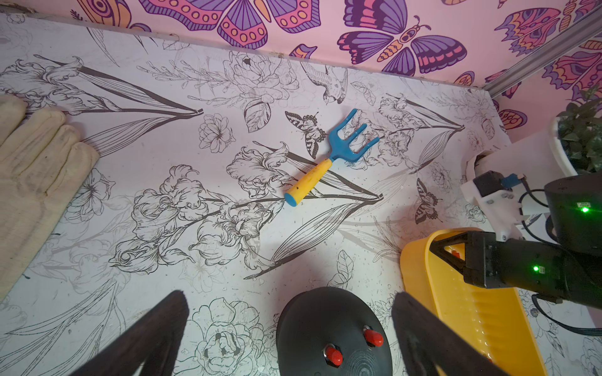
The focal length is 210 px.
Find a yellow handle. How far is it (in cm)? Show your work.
Location: (325, 162)
Endpoints: (287, 202), (331, 161)
Apparent span = √((331 - 287)² + (202 - 161)²) = 60 px
Actual span ≈ 10.2 cm
Distance from the camera = focal length × actual span / apparent span = 210 × 10.2 / 60 = 35.7 cm
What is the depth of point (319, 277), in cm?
31.1
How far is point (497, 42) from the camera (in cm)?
50.4
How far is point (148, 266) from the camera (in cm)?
25.6
